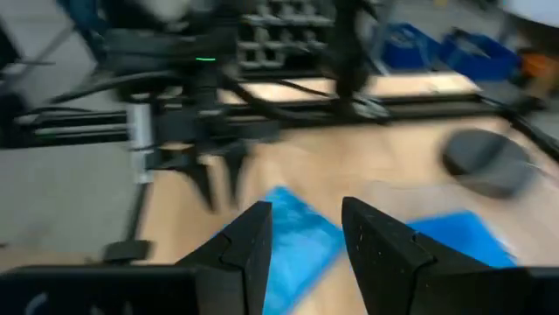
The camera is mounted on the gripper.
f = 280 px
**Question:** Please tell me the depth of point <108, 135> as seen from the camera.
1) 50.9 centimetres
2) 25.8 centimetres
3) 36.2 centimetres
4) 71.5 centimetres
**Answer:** 1

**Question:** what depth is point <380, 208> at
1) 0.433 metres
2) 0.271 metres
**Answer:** 1

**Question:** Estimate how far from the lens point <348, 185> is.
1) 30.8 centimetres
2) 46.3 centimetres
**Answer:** 2

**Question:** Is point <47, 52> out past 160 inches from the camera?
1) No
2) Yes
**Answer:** 1

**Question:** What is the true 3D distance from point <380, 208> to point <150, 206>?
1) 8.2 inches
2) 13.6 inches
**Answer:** 2

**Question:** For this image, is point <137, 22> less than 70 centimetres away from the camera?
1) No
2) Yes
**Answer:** 2

